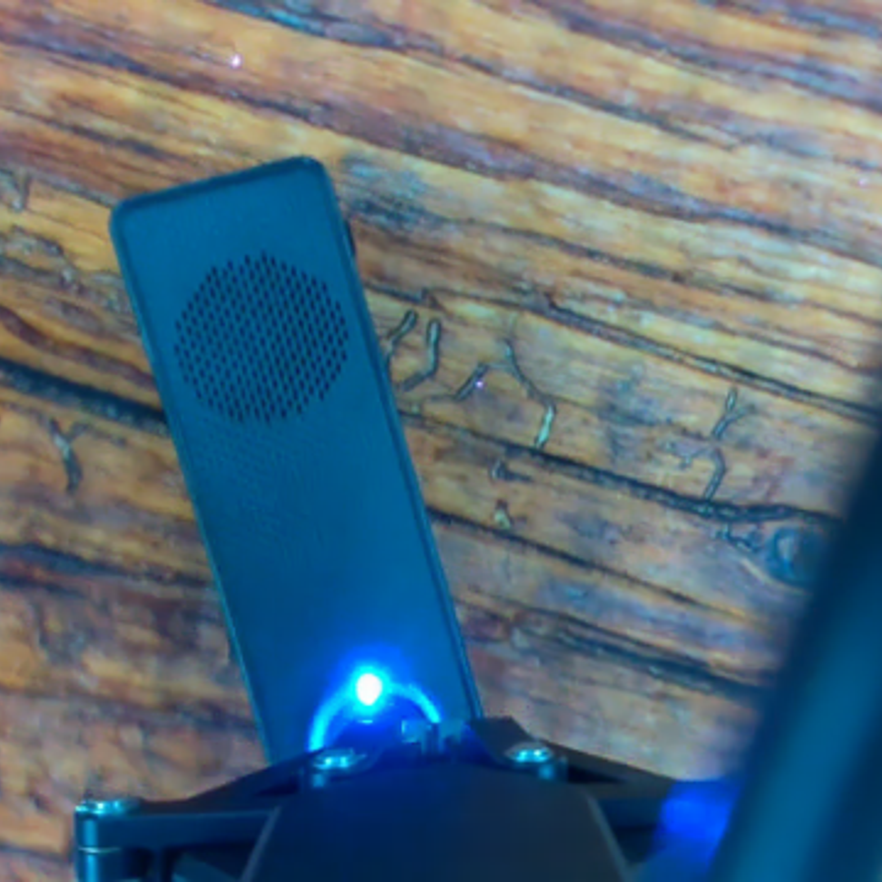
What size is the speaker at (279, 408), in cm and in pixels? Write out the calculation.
Physical size ≈ 13.5 cm
Edge pixels: (216, 180), (352, 671)
Size in pixels = √((352 - 216)² + (671 - 180)²) = 509 px
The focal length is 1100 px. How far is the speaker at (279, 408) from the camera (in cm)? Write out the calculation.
Distance from the camera = focal length · physical size / size in pixels = 1100 · 13.5 / 509 = 29.2 cm
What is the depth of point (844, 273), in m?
0.352
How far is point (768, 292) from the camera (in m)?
0.352
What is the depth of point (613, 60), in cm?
34.6
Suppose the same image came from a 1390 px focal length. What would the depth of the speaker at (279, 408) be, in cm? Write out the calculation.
Distance from the camera = focal length · physical size / size in pixels = 1390 · 13.5 / 509 = 36.9 cm
